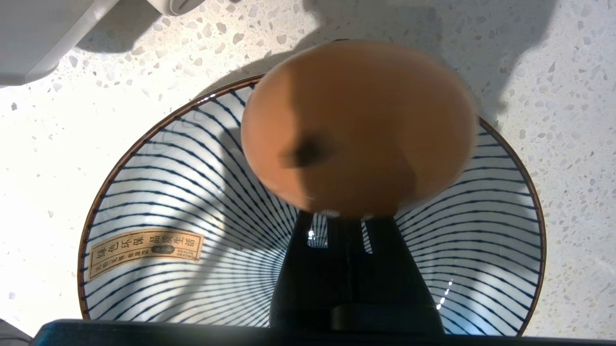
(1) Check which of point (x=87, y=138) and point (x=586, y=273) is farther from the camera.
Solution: point (x=586, y=273)
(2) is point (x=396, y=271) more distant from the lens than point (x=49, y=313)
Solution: no
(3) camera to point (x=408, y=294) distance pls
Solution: about 7.4 centimeters
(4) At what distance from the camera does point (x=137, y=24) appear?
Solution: about 11.8 centimeters
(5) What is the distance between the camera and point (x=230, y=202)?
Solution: about 13.2 centimeters
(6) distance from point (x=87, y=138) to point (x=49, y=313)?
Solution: about 9.8 centimeters
